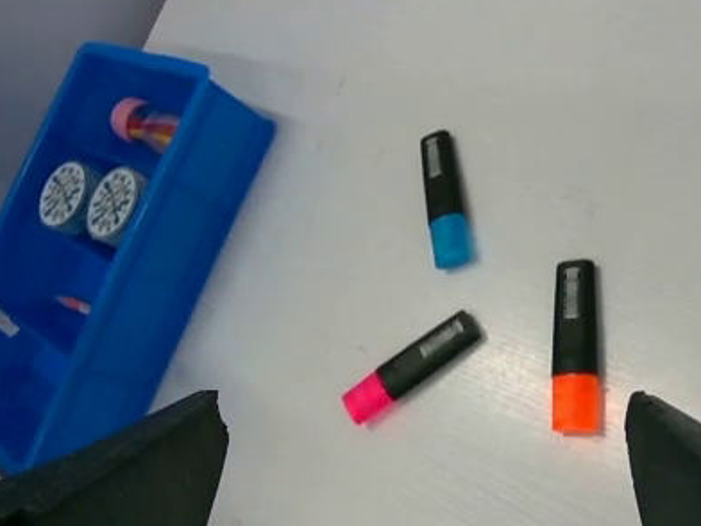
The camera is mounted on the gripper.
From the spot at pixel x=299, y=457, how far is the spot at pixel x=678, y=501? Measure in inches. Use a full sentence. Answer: The distance from the spot at pixel x=299, y=457 to the spot at pixel x=678, y=501 is 16.6 inches.
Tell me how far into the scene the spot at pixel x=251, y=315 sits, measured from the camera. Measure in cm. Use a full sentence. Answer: Seen from the camera, the spot at pixel x=251, y=315 lies at a depth of 57.9 centimetres.
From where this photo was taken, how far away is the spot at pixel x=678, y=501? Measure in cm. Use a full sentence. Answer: In this image, the depth of the spot at pixel x=678, y=501 is roughly 10.6 centimetres.
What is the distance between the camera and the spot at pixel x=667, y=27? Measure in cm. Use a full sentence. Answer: From the viewpoint of this photo, the spot at pixel x=667, y=27 is 44.1 centimetres away.
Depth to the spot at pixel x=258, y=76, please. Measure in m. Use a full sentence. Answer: Relative to the camera, the spot at pixel x=258, y=76 sits at a depth of 0.671 metres.
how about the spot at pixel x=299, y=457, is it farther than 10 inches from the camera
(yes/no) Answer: yes
